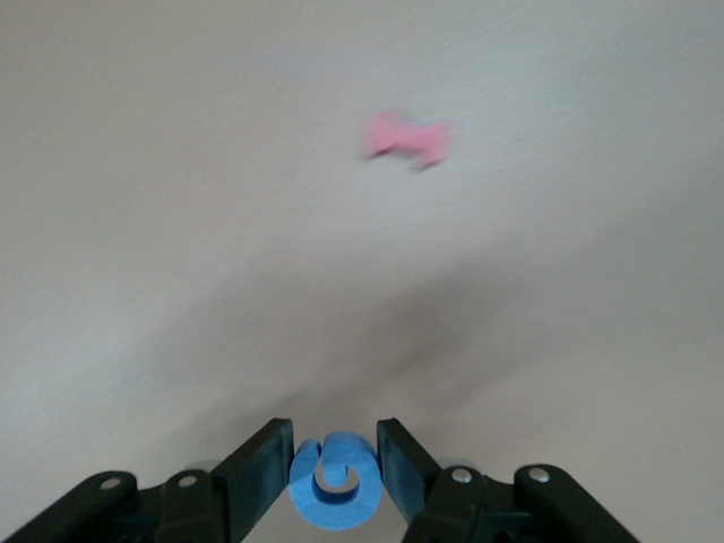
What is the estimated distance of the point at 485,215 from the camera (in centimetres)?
19.0

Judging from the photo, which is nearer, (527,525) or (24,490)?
(527,525)

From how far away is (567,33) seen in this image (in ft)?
0.597

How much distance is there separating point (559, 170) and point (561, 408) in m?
0.106

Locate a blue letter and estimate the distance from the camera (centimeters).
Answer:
(334, 484), 14.4 centimeters

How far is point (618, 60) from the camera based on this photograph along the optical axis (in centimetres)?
18.2

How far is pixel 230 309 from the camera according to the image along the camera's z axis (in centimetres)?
20.1

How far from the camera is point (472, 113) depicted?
18.7 centimetres

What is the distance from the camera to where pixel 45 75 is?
19.6cm

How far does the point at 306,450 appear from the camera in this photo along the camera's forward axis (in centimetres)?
14.4

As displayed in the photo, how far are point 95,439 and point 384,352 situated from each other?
147 mm

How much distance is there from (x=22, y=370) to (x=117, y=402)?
0.161 ft

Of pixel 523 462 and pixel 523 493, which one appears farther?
pixel 523 462

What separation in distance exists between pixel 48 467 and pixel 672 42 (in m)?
0.343

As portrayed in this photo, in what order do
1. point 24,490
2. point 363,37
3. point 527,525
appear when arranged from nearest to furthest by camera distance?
1. point 527,525
2. point 363,37
3. point 24,490

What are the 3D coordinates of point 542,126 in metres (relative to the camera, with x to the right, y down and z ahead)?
(0.076, -0.063, 0.186)

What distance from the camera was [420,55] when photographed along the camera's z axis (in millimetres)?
186

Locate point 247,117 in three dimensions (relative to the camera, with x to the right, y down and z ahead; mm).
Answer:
(-52, -69, 193)
